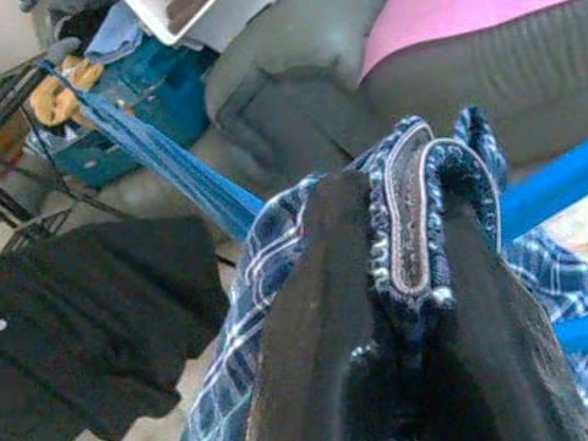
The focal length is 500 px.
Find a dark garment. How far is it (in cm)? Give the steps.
Pixel: (82, 326)
Edge pixels: (77, 230), (100, 436)
Span in the image = sqrt((100 - 77)**2 + (436 - 230)**2) = 207 px
True span ~ 30.1 cm
Distance from the camera = focal length * true span / span in the image = 500 * 30.1 / 207 = 72.7 cm
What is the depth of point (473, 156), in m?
0.091
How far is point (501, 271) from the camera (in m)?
0.066
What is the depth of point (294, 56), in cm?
91.9
